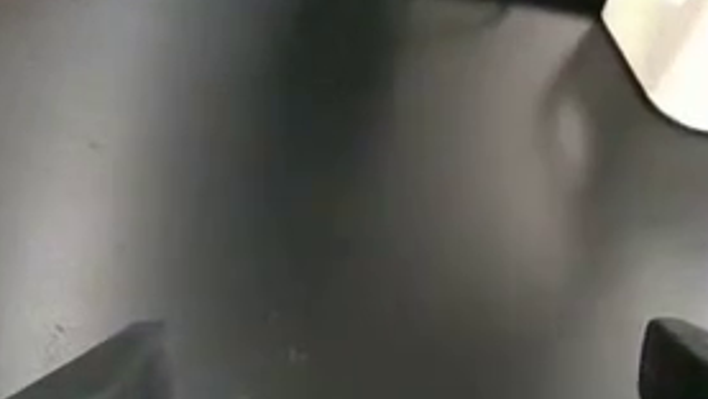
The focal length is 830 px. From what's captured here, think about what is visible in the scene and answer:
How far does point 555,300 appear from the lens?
1.051 ft

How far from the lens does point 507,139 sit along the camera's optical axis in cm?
39.6

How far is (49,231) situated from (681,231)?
27.0 centimetres

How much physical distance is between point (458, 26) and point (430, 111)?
0.315 feet

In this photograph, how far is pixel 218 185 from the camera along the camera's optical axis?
31.9cm

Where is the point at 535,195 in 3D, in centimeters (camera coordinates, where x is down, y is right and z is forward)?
(-0.1, 8.0, 36.8)

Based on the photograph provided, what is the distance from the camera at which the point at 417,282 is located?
0.308 metres

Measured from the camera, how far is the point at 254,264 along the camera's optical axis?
292 millimetres

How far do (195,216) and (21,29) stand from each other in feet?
0.432

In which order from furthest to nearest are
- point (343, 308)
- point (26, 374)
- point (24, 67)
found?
point (24, 67)
point (343, 308)
point (26, 374)

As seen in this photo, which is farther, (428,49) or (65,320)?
(428,49)

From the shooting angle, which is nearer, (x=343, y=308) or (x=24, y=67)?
(x=343, y=308)

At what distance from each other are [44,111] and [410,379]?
0.176 m

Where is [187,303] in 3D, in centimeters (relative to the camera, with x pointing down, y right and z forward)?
(3.4, -5.5, 27.2)

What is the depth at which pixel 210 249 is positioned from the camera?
0.293 metres

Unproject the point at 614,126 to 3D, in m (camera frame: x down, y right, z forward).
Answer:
(-0.038, 0.136, 0.434)

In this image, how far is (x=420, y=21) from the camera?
464mm

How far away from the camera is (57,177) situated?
0.985 ft

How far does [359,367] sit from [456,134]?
0.499 feet

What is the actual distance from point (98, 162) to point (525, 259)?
171mm

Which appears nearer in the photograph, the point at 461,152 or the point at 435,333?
the point at 435,333

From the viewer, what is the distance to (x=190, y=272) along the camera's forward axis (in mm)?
283

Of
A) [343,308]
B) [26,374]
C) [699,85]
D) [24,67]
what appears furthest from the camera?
[699,85]
